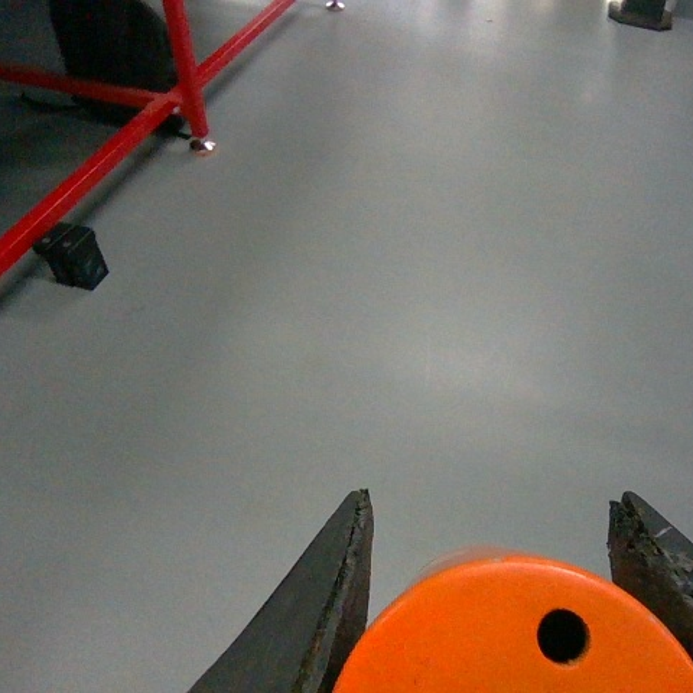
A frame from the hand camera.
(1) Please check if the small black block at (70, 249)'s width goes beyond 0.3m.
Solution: no
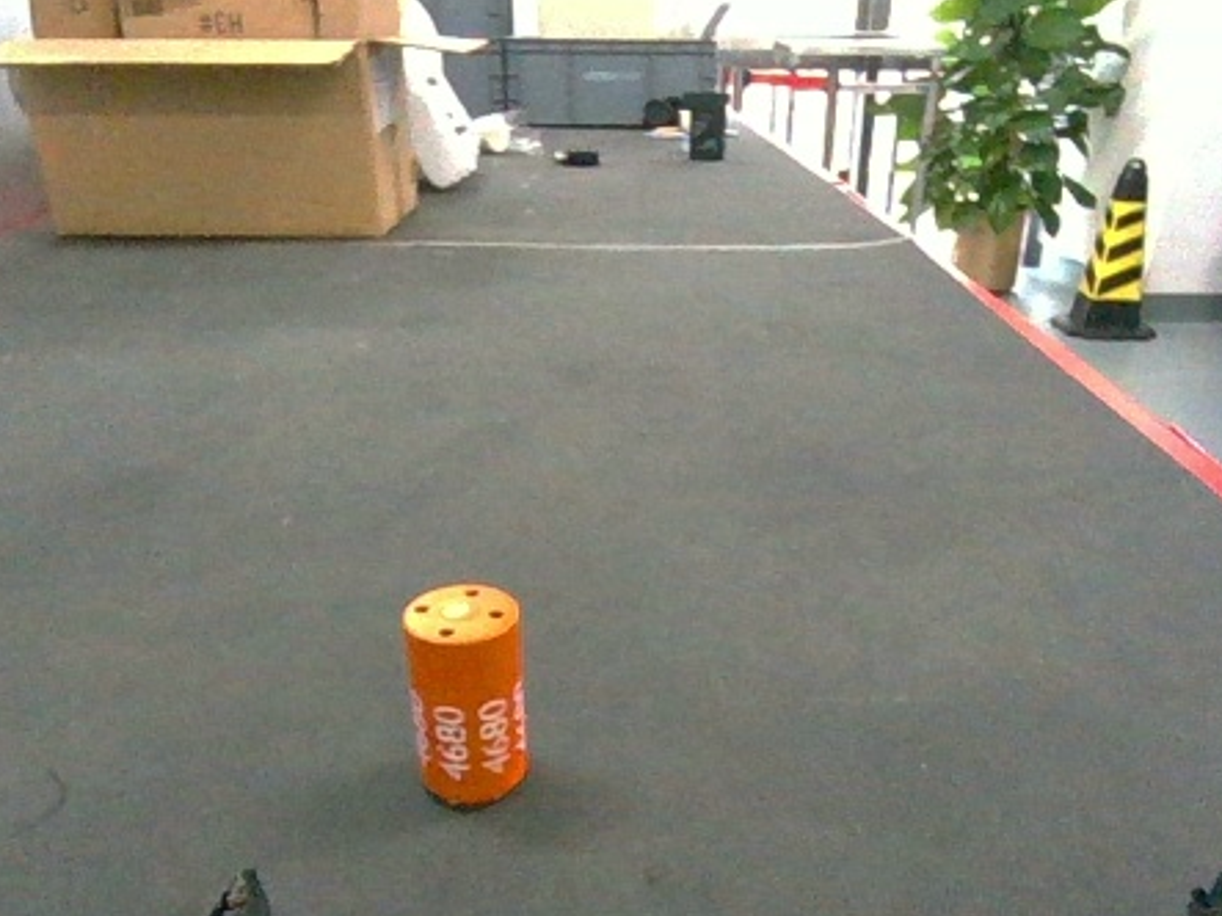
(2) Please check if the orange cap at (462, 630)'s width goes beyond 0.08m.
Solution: no
